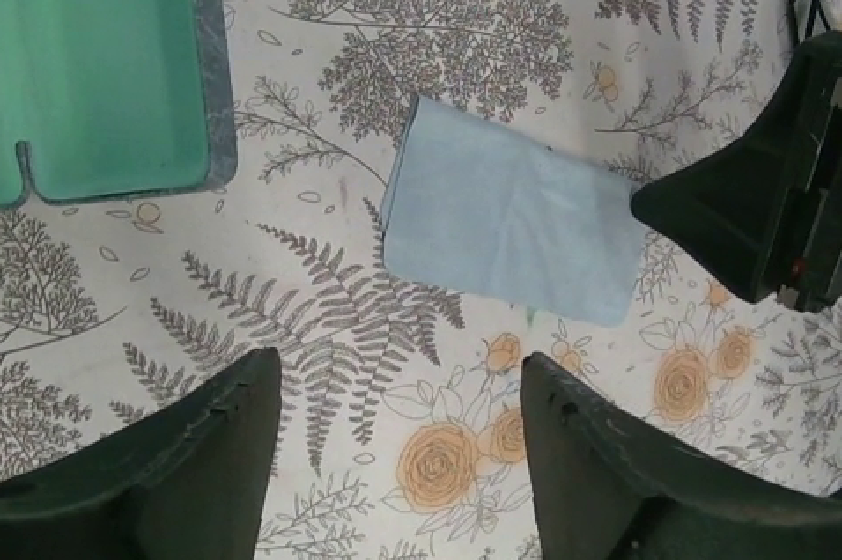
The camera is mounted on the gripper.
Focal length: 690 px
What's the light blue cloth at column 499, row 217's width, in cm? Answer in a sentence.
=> Edge to edge, the light blue cloth at column 499, row 217 spans 6.9 centimeters.
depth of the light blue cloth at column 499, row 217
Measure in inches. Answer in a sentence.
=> From the viewpoint of this photo, the light blue cloth at column 499, row 217 is 11.8 inches away.
